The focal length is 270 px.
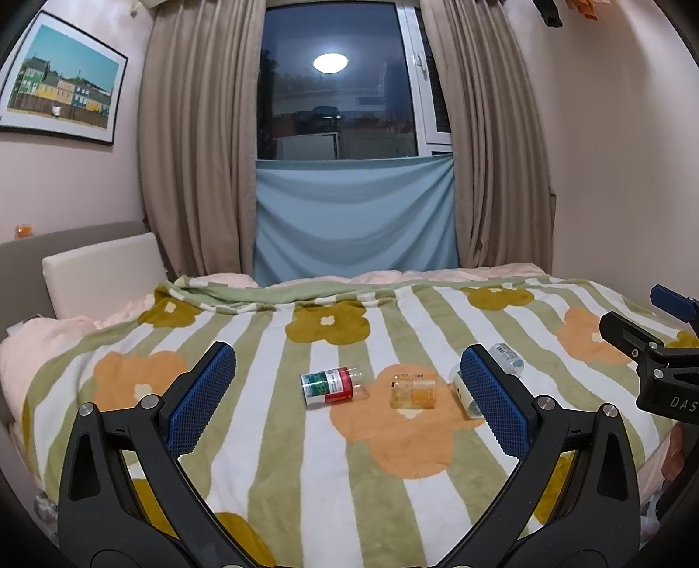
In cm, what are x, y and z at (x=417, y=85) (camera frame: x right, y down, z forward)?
(39.5, -108.0, 127.7)

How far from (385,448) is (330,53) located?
71.64 inches

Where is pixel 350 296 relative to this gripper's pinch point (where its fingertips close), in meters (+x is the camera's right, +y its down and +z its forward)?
(0.001, 0.049, 0.764)

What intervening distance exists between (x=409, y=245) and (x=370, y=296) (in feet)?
2.09

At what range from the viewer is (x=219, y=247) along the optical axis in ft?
3.60

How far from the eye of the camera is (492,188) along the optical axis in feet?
4.01

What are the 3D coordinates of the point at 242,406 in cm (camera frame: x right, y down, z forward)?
(-21.1, 26.6, 45.1)

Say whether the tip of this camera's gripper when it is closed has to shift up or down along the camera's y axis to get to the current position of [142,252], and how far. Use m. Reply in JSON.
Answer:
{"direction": "up", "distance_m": 0.116}

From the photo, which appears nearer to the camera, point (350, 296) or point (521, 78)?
point (350, 296)

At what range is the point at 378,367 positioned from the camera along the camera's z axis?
1.919 feet

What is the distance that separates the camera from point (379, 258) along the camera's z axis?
56.58 inches

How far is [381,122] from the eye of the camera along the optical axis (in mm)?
1365

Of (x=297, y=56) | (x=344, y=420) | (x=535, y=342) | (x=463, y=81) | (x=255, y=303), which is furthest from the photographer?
(x=297, y=56)

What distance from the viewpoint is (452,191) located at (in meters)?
1.39

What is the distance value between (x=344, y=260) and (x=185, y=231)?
833 millimetres

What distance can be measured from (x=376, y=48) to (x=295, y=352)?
5.563ft

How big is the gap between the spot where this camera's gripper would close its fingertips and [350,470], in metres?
0.32

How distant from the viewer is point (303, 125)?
1.34 metres

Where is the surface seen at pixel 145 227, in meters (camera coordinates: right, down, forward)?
(-1.051, -0.219, 1.084)

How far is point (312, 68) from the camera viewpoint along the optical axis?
49.45 inches

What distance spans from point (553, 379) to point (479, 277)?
0.76 metres

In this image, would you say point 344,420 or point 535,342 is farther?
point 535,342

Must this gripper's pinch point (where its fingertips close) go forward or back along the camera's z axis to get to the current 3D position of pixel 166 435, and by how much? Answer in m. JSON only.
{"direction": "back", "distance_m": 0.076}

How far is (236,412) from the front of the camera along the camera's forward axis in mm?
432

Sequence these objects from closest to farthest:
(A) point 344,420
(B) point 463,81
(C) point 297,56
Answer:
(A) point 344,420 → (B) point 463,81 → (C) point 297,56

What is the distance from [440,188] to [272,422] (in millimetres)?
1368

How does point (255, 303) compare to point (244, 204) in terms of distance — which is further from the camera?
point (244, 204)
